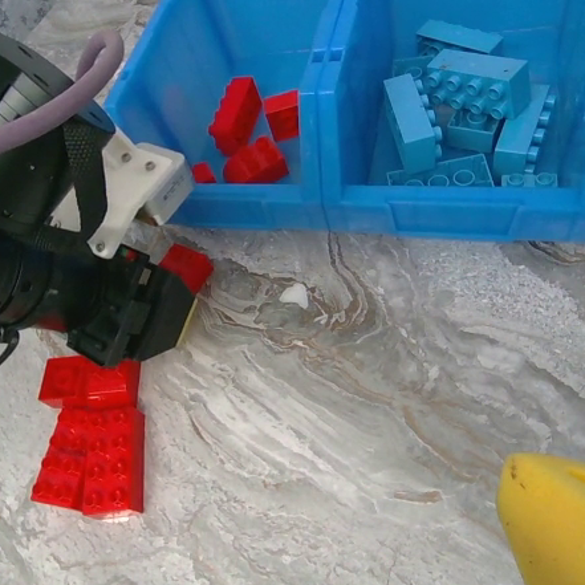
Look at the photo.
- left or right of the gripper, the blue bin at (450, 214)? Tell me briefly.
- right
- In gripper-forward terms, how far away is the blue bin at (450, 214) from the tips? Tell me briefly.
- Around 226 mm forward.
